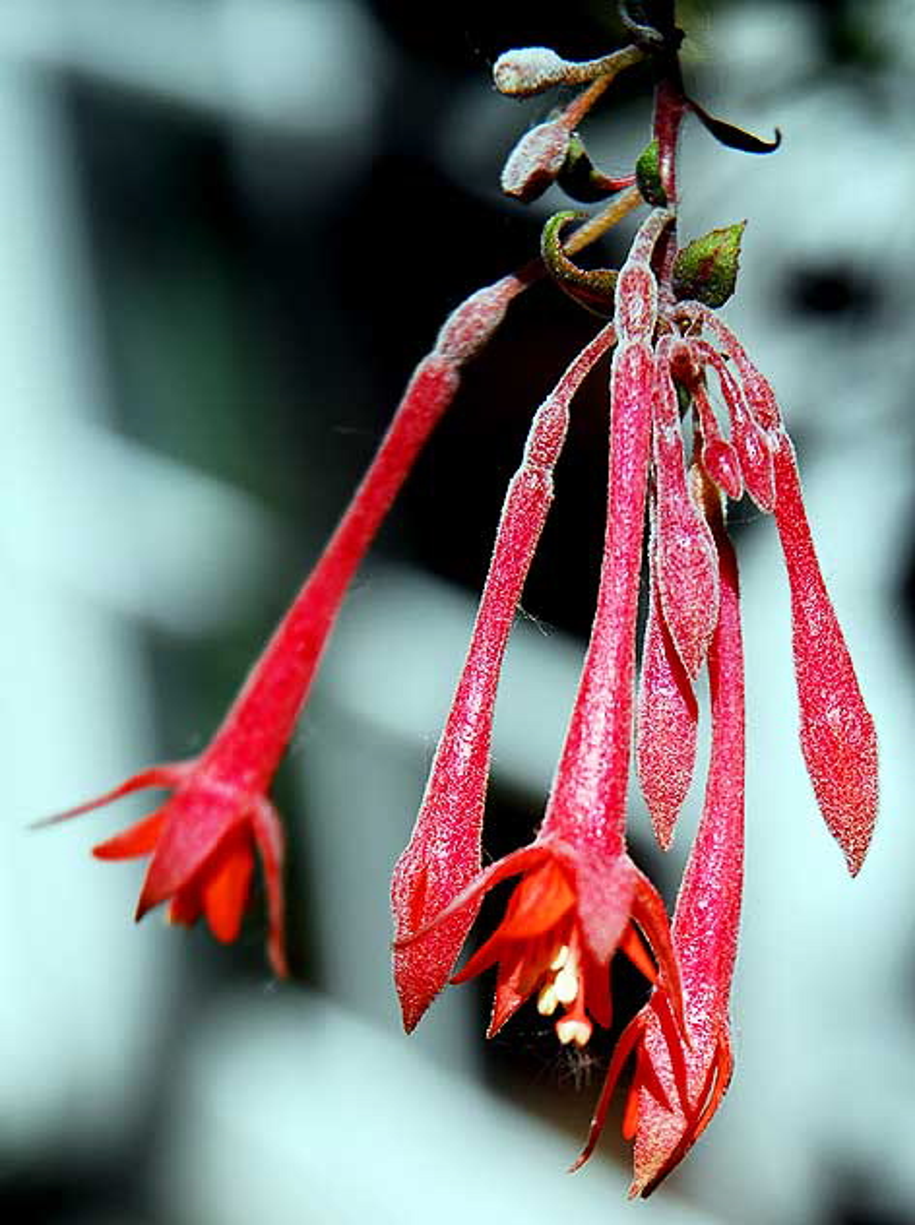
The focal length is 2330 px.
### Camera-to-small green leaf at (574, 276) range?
184 millimeters

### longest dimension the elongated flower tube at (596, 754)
63 millimeters

